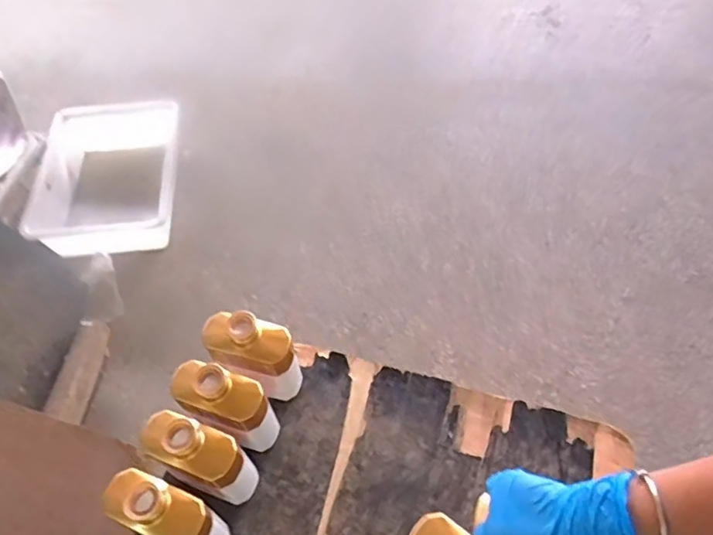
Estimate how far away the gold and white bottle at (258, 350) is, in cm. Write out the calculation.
Edge pixels: (206, 320), (301, 385)
Physical size: about 15.1 cm
Apparent size = sqrt((301 - 206)^2 + (385 - 320)^2) = 115 px
Focal length: about 550 px
Depth = focal length * physical size / apparent size = 550 * 15.1 / 115 = 72.2 cm
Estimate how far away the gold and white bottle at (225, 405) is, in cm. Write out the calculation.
Edge pixels: (175, 368), (279, 432)
Physical size: about 15.3 cm
Apparent size = sqrt((279 - 175)^2 + (432 - 368)^2) = 122 px
Depth = focal length * physical size / apparent size = 550 * 15.3 / 122 = 69.0 cm
